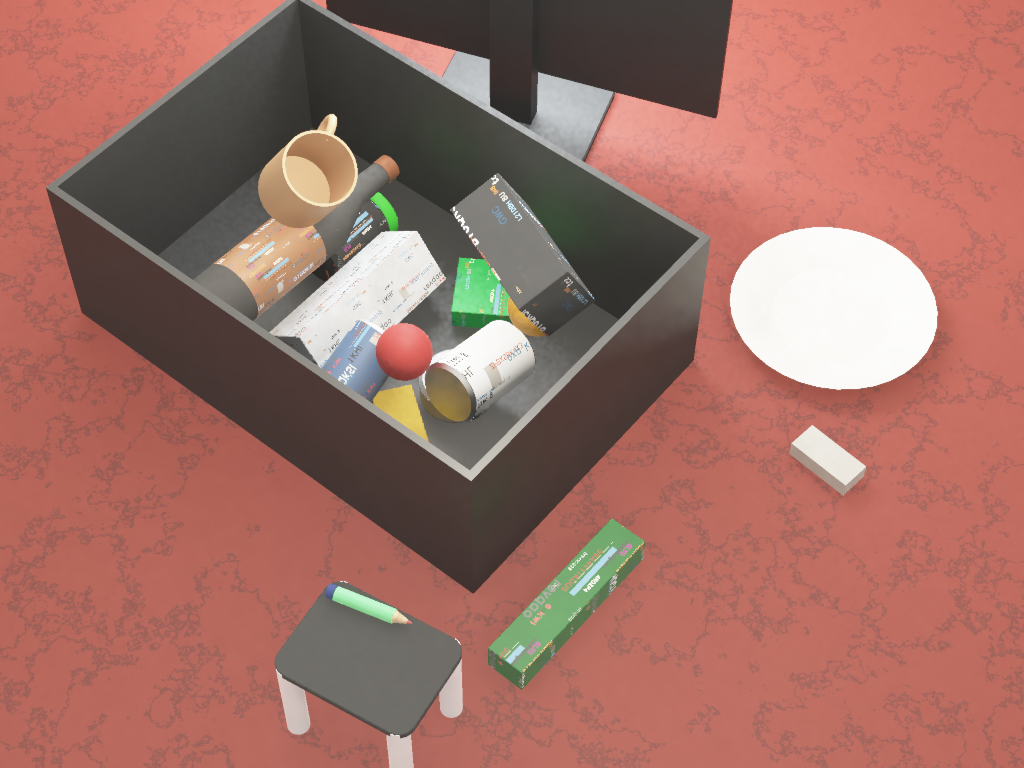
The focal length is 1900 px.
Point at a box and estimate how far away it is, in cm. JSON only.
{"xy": [522, 255], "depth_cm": 197.0}
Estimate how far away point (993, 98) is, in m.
2.45
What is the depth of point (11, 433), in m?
2.14
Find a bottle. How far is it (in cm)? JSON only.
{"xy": [289, 249], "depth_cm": 209.8}
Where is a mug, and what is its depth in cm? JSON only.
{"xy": [308, 177], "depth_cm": 212.4}
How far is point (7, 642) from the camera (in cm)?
198.1
